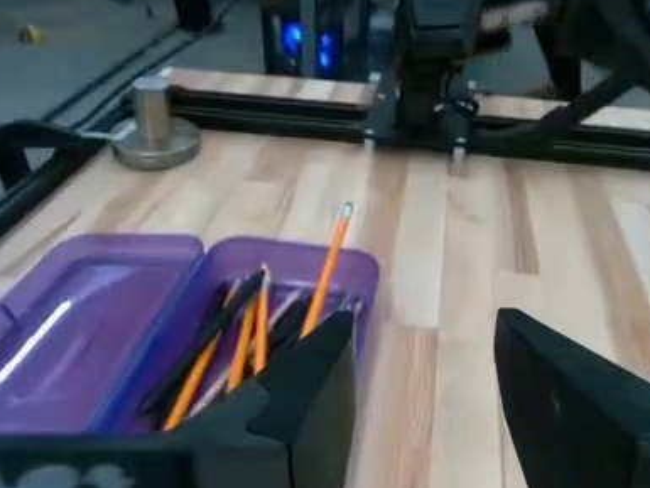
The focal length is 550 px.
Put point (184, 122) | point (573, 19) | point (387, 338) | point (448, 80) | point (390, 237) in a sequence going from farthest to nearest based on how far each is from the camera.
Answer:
point (184, 122) → point (448, 80) → point (390, 237) → point (387, 338) → point (573, 19)

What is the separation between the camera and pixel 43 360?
41.2 cm

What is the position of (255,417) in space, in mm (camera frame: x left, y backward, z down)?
(8, -66, 20)

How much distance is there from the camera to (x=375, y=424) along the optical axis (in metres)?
0.357

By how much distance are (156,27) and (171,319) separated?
374.1cm

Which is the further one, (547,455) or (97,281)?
(97,281)

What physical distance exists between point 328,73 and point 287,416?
2557 millimetres

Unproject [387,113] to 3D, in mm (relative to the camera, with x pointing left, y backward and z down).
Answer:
(-79, -676, -162)

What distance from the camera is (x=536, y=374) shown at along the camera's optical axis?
8.2 centimetres

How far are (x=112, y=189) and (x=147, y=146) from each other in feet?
0.226

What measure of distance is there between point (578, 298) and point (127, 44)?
3.547 meters

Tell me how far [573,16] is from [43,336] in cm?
43.1

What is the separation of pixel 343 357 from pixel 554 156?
62.0 cm

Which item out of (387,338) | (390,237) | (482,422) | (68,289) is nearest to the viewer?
(482,422)

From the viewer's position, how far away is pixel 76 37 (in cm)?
351.9

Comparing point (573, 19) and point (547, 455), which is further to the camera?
point (573, 19)

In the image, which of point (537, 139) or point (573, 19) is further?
point (537, 139)

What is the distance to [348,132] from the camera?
67.1 cm

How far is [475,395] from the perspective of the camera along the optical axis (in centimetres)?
37.2

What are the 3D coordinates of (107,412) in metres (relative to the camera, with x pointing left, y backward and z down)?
(0.130, -0.344, 0.102)

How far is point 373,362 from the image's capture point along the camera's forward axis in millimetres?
398

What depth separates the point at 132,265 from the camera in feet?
1.583

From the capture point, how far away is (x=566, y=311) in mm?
433
